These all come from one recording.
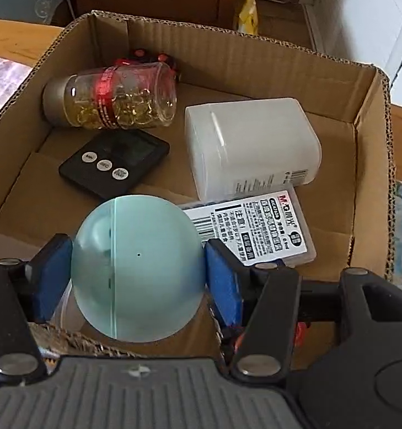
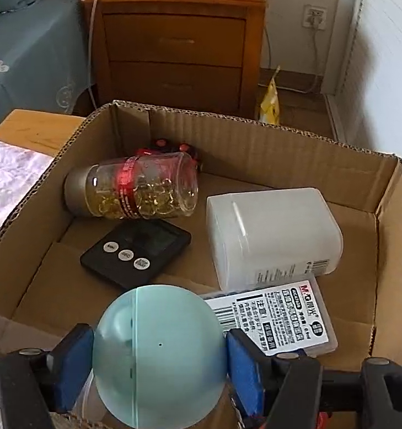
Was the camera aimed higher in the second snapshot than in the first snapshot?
yes
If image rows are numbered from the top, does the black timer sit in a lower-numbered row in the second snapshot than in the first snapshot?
no
